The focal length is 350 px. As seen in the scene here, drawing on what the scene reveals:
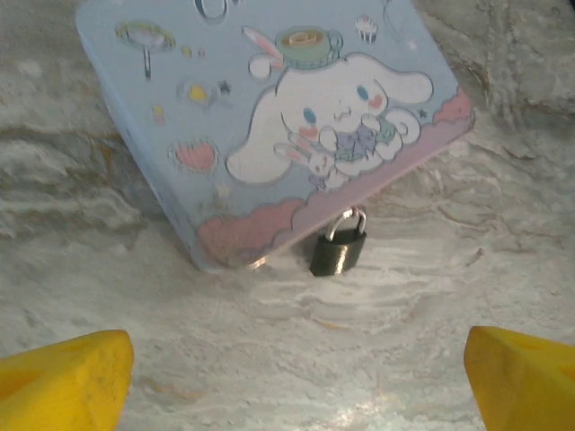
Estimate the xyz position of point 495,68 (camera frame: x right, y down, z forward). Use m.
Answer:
(0.198, -0.144, 0.339)

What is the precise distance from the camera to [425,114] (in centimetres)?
19.0

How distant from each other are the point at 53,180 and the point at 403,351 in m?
0.238

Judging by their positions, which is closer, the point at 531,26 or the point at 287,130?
the point at 287,130

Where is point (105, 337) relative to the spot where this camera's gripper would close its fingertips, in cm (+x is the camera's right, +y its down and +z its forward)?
(-4.6, -0.6, -0.9)

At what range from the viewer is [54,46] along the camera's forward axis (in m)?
0.204

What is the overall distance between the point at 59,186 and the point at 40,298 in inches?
2.33

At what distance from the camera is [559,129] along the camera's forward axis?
352mm

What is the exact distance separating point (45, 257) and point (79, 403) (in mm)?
136

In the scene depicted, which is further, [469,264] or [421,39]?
[469,264]

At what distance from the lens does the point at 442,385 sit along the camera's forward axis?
242mm

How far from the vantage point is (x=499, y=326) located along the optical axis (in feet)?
0.888

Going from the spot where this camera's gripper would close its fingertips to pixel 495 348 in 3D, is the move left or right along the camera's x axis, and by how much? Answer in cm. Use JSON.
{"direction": "right", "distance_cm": 4.5}

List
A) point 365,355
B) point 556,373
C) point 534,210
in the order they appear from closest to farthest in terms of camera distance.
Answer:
point 556,373 < point 365,355 < point 534,210

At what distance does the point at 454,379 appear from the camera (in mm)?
246

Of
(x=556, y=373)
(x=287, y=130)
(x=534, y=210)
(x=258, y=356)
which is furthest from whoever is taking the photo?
(x=534, y=210)

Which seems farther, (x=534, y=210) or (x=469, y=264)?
(x=534, y=210)

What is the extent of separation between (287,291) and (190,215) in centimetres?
10.3

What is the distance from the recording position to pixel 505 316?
27.5cm

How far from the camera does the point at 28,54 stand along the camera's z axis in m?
0.198

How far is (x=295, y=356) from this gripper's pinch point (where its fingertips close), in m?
0.129

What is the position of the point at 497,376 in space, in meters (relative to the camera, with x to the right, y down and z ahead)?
(0.047, 0.037, 0.079)

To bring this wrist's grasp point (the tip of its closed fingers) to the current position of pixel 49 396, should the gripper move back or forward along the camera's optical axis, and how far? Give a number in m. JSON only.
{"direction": "back", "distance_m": 0.028}

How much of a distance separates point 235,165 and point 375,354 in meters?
0.160

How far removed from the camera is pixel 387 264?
0.815 feet

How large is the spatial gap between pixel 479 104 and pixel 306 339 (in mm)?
262

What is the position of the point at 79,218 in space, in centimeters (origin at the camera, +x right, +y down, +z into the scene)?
(-11.5, 0.1, 18.9)
